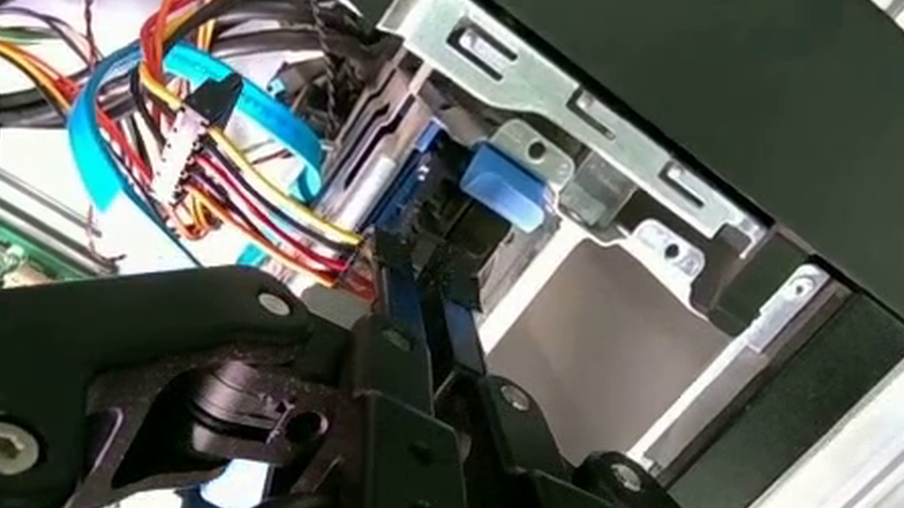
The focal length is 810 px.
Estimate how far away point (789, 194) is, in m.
0.145
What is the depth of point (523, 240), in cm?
17.2
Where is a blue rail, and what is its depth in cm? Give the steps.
Position in the image: (496, 194)
Endpoints: (468, 161), (548, 214)
Span in pixels = sqrt((548 - 468)^2 + (214 - 161)^2) = 96 px
True span ≈ 1.8 cm
Distance from the camera = focal length * true span / span in pixels = 810 * 1.8 / 96 = 15.2 cm
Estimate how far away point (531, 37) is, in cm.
13.6
